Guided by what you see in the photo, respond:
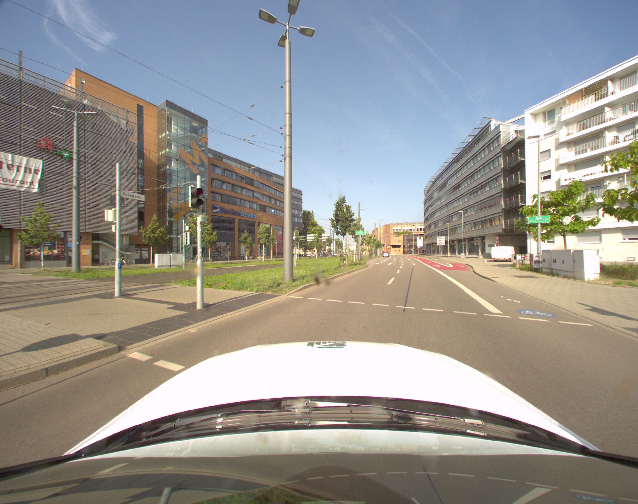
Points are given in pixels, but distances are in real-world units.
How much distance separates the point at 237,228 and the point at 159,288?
176 ft

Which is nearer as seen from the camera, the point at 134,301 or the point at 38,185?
the point at 134,301

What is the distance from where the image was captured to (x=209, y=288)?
950 centimetres

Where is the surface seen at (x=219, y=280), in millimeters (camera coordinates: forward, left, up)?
(12382, 5382, -1523)

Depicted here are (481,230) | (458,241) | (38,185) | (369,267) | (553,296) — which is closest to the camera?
(553,296)

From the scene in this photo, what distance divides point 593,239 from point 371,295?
121ft

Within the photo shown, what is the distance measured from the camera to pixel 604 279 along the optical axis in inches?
415

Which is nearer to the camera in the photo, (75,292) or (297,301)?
(297,301)

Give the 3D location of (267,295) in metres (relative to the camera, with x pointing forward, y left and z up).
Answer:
(8.11, 1.91, -1.50)

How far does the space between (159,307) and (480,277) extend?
613 inches

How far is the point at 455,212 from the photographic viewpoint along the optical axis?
58.8 metres

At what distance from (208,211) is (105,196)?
801 inches

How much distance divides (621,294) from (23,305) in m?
17.9

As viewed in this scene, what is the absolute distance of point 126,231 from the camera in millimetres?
36090

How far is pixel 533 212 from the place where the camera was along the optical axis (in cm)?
1746

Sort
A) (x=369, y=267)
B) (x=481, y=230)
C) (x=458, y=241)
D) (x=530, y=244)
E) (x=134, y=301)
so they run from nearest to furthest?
(x=134, y=301), (x=369, y=267), (x=530, y=244), (x=481, y=230), (x=458, y=241)

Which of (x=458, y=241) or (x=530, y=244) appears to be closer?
(x=530, y=244)

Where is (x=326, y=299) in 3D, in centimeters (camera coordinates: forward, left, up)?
(751, -9, -151)

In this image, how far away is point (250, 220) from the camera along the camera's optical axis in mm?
64961

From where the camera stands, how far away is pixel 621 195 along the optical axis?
997cm

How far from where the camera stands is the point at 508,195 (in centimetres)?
3889

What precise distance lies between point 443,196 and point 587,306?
69361 mm

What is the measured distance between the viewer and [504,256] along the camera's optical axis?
3167cm
